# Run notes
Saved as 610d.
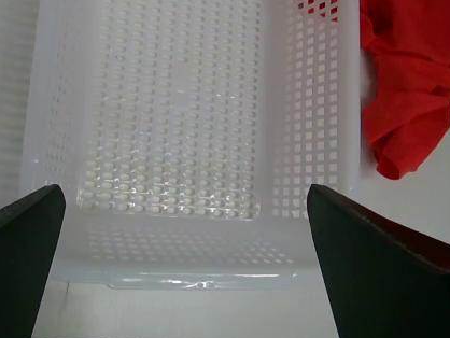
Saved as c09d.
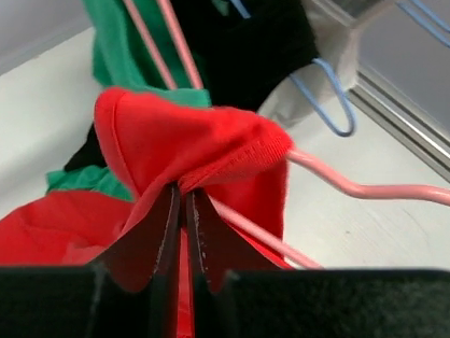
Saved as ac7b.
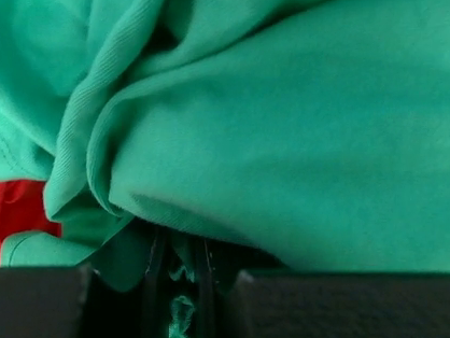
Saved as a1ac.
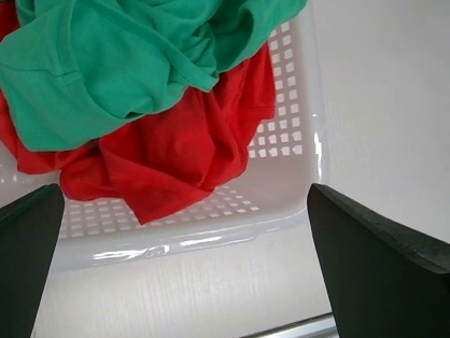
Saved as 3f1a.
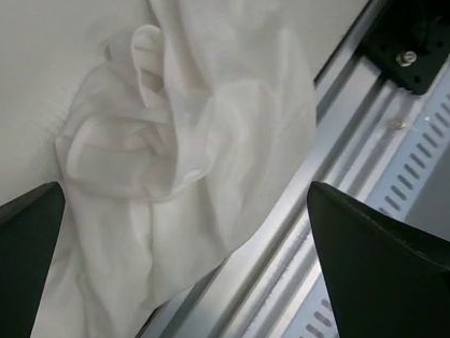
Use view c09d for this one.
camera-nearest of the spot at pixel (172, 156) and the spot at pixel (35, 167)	spot at pixel (172, 156)
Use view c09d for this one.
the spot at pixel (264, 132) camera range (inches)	5
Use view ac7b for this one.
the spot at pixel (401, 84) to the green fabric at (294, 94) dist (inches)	1
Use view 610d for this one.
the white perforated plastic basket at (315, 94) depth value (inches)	16
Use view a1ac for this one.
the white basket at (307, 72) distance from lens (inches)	12
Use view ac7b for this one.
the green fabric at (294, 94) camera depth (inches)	4
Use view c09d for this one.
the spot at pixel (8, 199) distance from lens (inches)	22
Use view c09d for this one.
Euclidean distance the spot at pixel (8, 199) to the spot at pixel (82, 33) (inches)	12
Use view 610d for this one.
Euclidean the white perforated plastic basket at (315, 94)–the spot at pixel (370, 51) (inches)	6
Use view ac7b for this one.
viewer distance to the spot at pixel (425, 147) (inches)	4
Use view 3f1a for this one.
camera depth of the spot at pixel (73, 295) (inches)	11
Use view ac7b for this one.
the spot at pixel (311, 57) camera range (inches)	4
